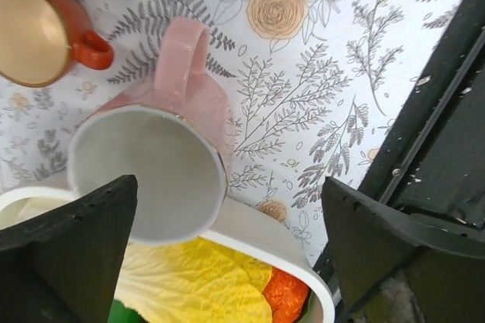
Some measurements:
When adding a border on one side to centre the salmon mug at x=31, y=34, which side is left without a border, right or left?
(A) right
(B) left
A
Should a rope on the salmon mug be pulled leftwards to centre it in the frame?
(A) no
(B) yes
A
